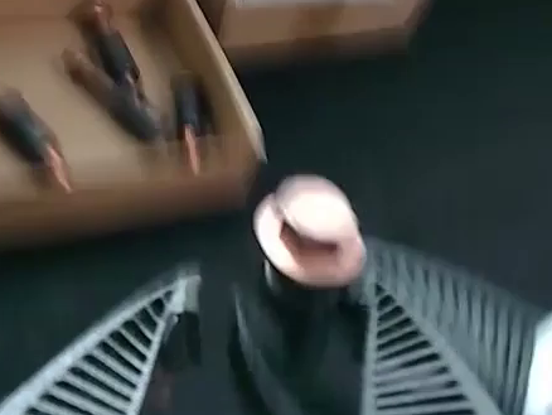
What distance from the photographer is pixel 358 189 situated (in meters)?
0.370

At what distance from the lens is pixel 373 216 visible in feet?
1.189

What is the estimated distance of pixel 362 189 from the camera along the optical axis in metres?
0.371

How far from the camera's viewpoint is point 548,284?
0.380 meters

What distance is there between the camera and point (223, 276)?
0.969 feet

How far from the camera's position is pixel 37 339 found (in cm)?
24.8

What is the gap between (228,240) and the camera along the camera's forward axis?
310 millimetres

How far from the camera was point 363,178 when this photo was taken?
14.86 inches

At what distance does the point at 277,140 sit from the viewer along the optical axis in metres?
0.365
